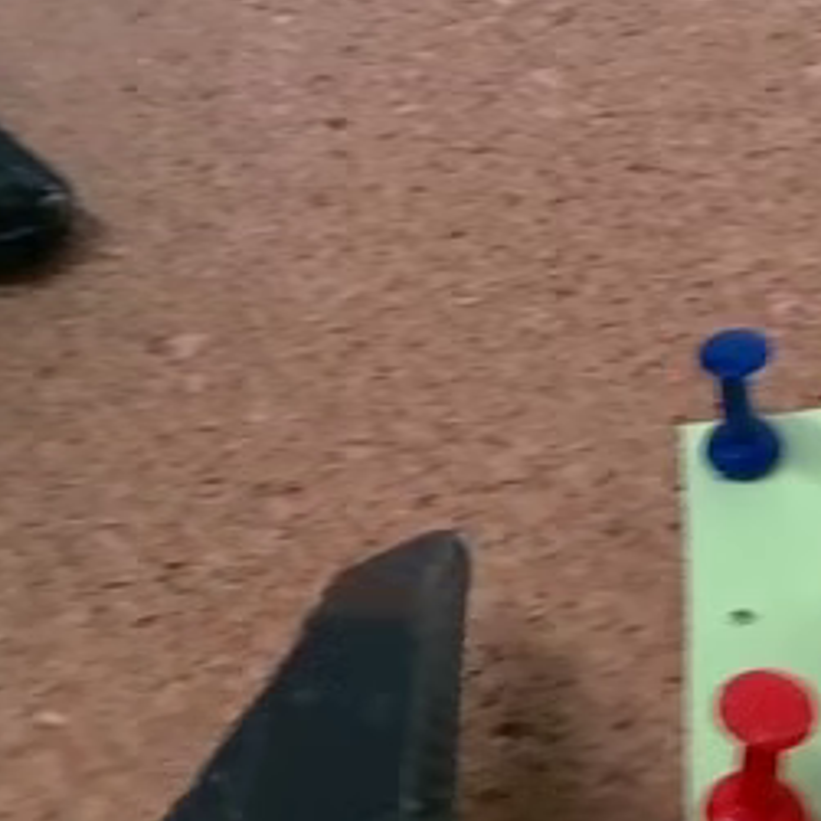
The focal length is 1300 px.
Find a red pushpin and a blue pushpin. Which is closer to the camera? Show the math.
Red pushpin: pixel (757, 809), depth ≈ 9.1 cm
Blue pushpin: pixel (740, 446), depth ≈ 11.8 cm
Comparison: 9.1 < 11.8
Closer: red pushpin
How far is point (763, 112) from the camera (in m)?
0.157
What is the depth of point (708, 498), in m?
0.118
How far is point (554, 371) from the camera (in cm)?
13.3
